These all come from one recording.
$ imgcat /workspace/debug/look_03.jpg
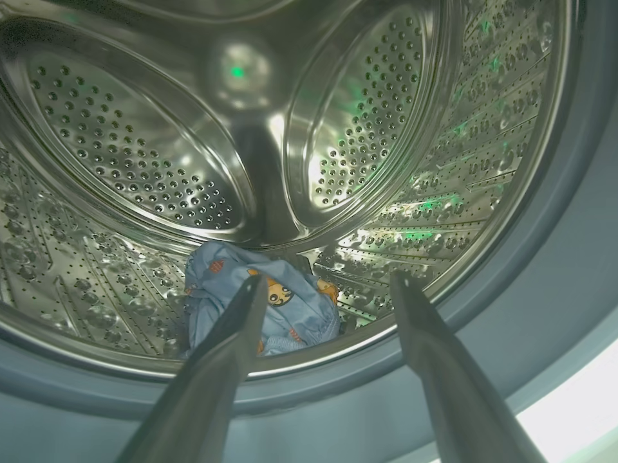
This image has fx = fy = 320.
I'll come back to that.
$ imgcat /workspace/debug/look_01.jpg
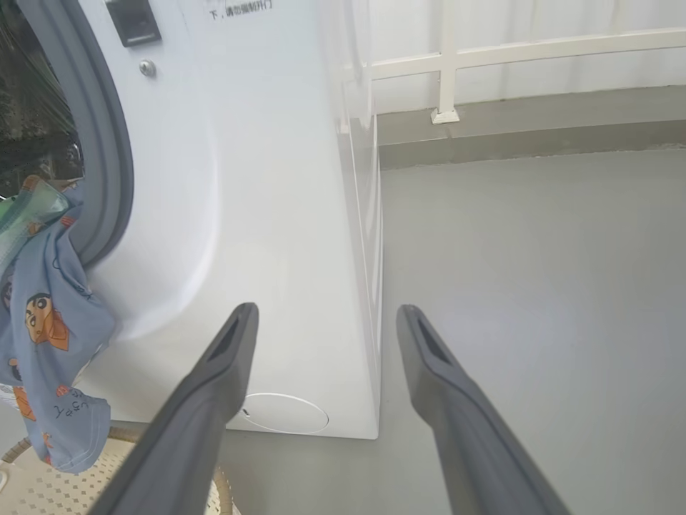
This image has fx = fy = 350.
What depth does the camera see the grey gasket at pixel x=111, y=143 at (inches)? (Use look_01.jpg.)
Close to 8.1 inches.
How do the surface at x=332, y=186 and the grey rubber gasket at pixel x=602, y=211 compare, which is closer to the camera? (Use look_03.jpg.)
Should be the grey rubber gasket at pixel x=602, y=211.
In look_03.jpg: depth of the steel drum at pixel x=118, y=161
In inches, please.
15.3 inches, roughly.
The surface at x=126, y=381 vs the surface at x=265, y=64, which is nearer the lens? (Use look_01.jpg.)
It's the surface at x=265, y=64.
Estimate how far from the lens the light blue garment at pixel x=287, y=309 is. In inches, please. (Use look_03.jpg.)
It's roughly 12.8 inches from the lens.
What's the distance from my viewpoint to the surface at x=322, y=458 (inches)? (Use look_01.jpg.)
The camera is 17.0 inches from the surface at x=322, y=458.
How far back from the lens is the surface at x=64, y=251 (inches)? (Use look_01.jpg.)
Approximately 10.5 inches.
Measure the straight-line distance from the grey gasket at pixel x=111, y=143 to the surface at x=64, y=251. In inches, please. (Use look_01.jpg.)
Close to 4.8 inches.
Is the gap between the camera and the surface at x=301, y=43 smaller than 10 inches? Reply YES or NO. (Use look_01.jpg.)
YES.
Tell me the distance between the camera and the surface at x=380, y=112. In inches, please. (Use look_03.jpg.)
Roughly 15.8 inches from the viewpoint.
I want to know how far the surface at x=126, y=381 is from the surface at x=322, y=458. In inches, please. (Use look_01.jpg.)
~10.1 inches
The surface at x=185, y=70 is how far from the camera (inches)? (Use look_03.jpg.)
Maybe 13.1 inches.
